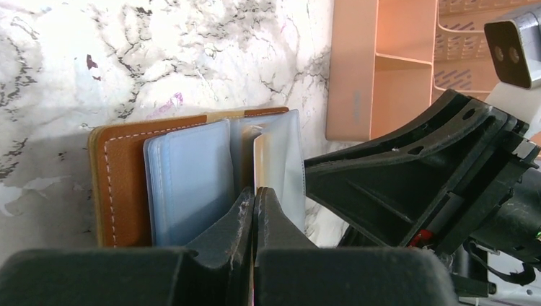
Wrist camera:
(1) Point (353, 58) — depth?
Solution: 0.294 m
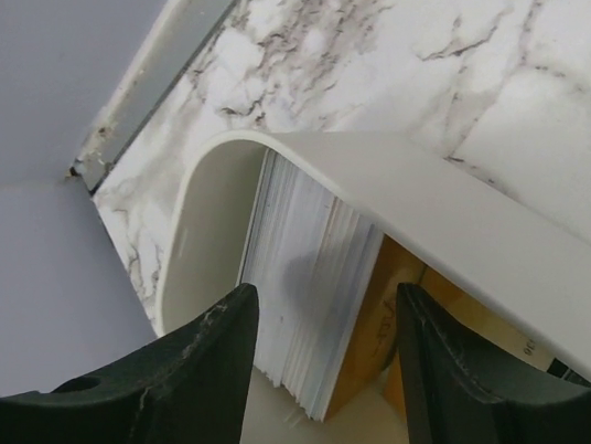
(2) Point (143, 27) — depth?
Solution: 0.284 m
